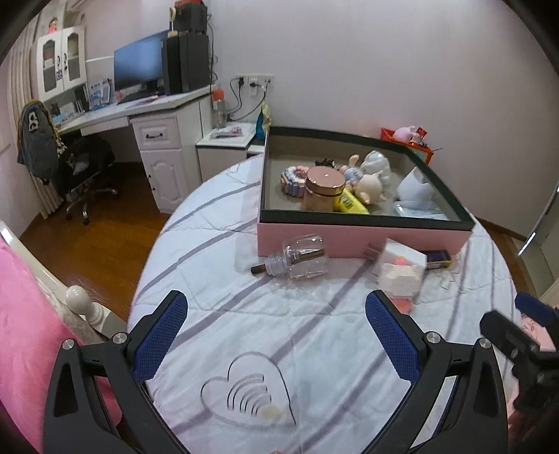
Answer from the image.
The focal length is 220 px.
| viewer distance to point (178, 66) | 814 millimeters |
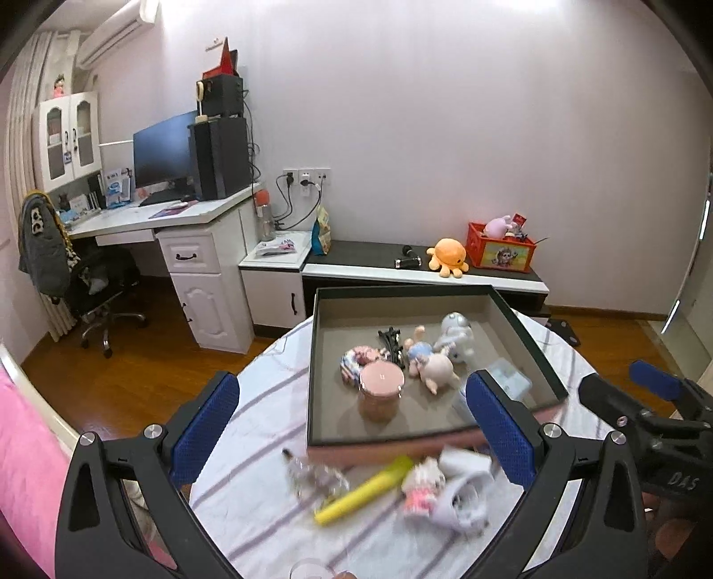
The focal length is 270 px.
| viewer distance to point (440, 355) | 303 millimeters |
